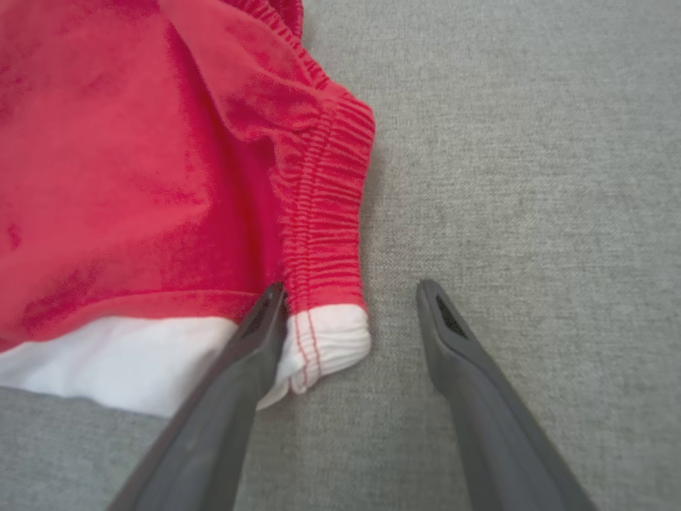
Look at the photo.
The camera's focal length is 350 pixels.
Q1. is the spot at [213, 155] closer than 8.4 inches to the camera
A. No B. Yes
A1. B

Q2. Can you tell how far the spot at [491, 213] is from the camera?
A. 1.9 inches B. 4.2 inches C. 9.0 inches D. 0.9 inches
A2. B

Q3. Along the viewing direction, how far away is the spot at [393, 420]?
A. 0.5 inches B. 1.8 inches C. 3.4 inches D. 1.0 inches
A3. C

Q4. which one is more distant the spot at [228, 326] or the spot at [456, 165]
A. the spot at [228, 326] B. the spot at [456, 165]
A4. B

